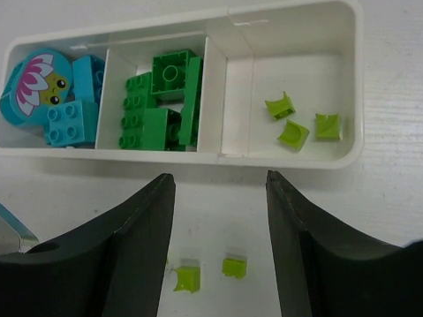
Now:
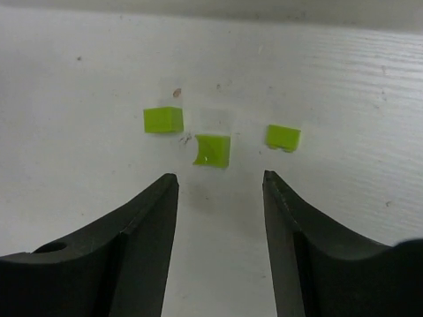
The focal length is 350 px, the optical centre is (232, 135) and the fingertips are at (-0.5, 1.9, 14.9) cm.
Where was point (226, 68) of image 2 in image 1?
[194, 217]
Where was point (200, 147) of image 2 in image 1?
[178, 277]
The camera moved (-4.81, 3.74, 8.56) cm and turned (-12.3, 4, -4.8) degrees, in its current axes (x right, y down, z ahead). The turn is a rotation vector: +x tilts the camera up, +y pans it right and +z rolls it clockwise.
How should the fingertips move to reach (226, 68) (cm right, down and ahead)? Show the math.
Match in image 1: (194, 217)
Lens distortion: small
Corrected for the turn = (194, 217) rotated by (12.3, -4, 4.8) degrees = (167, 137)
Disparity in y = 137 - 68 = 69 px
Pixels from centre = 137 - 135 = 2 px
Depth = (focal length * move down - pixels from centre * move ahead) / disparity = (350 * 3.74 - 2 * 8.56) / 69 = (1309 - 17.12) / 69 = 1291.88 / 69 = 18.7 cm
Right of the camera = (x - centre x) * depth / focal length = (226 - 232) * 18.7 / 350 = -0.3 cm
Down from the camera = (y - centre y) * depth / focal length = (68 - 135) * 18.7 / 350 = -3.6 cm
From the fingertips = (right, down, depth) - fingertips = (-0.3, -3.6, 18.7) - (-0.5, 1.9, 14.9) = (0.2, -5.5, 3.8) cm
Between the fingers? no
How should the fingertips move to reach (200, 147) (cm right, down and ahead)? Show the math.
Match in image 1: (178, 277)
Lens distortion: small
Corrected for the turn = (178, 277) rotated by (12.3, -4, 4.8) degrees = (148, 191)
Disparity in x = 148 - 200 = -52 px
Pixels from centre = 148 - 232 = -84 px
Depth = (focal length * move right - pixels from centre * move ahead) / disparity = (350 * (-4.81) - (-84) * 8.56) / (-52) = (-1683.5 - (-719.04)) / (-52) = -964.46 / (-52) = 18.5 cm
Right of the camera = (x - centre x) * depth / focal length = (200 - 232) * 18.5 / 350 = -1.7 cm
Down from the camera = (y - centre y) * depth / focal length = (147 - 135) * 18.5 / 350 = 0.6 cm
From the fingertips = (right, down, depth) - fingertips = (-1.7, 0.6, 18.5) - (-0.5, 1.9, 14.9) = (-1.2, -1.3, 3.6) cm
Between the fingers? no
